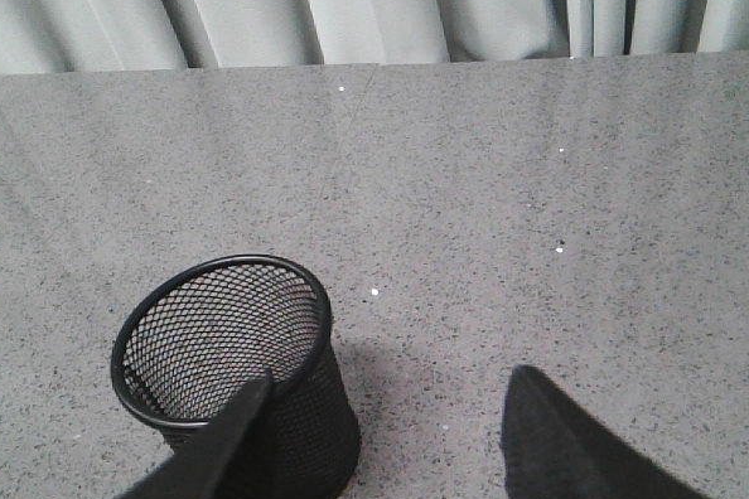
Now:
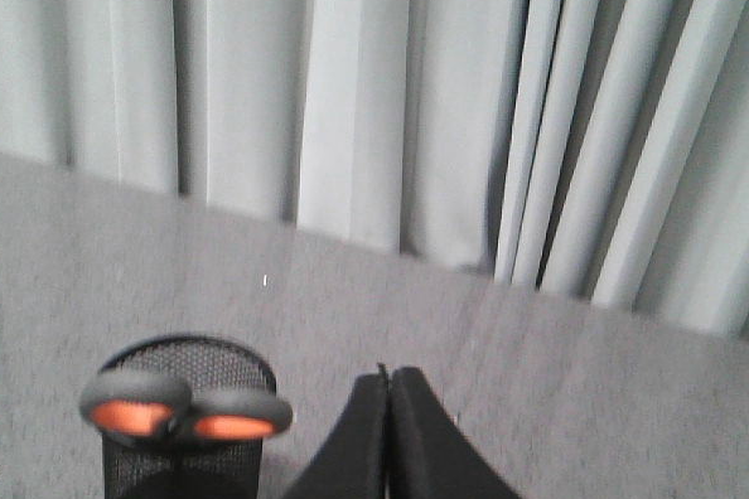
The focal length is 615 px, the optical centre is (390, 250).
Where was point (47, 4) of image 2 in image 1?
out of view
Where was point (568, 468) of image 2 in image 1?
[710, 272]
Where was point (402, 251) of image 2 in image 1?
[453, 53]
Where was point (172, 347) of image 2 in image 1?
[196, 275]
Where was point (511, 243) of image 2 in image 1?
[583, 3]
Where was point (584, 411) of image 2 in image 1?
[717, 194]
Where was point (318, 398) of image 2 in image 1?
[395, 264]
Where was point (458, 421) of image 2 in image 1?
[562, 249]
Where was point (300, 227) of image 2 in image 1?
[328, 62]
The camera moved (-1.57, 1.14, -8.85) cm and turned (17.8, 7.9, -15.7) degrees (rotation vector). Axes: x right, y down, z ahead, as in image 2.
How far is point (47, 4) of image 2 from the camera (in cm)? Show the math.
In image 1: out of view, so can't triangulate
Depth: about 72.3 cm
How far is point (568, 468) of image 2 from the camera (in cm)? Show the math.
In image 1: (710, 272)
Lens distortion: small
Without the rotation = (710, 272) rotated by (-17.8, -7.9, 15.7) degrees = (586, 541)
Disparity in y = 541 - 468 = 73 px
Pixels from centre = 541 - 250 = 291 px
Depth = (focal length * move down - pixels from centre * move ahead) / disparity = (615 * 1.14 - 291 * (-8.85)) / 73 = (701.1 - (-2575.35)) / 73 = 3276.45 / 73 = 44.9 cm
